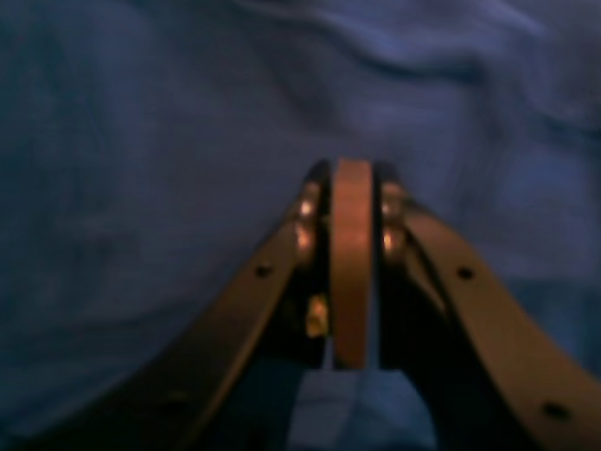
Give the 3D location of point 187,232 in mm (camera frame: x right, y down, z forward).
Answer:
(-42, 3, 186)

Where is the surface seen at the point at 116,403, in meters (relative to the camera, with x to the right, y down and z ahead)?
(-0.022, 0.022, 0.060)

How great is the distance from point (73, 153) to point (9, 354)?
0.264 feet

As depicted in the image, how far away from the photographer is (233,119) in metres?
0.19

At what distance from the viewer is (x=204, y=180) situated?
18.6cm

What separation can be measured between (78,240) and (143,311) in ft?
0.12

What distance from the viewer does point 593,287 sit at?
150 mm

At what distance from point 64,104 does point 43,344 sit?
0.09 metres

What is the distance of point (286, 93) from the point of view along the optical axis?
0.605ft

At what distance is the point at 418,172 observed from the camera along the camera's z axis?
171 millimetres

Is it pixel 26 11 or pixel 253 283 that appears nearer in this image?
pixel 253 283

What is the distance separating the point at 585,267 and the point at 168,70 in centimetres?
16.8

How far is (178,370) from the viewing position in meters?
0.07

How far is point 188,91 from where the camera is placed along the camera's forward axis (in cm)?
18.8

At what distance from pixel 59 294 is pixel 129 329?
0.03 m

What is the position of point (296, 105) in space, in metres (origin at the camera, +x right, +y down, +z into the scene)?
(-0.001, -0.046, 0.184)

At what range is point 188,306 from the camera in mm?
186

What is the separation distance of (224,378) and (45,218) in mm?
161

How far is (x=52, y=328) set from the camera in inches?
7.63

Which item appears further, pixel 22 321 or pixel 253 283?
pixel 22 321
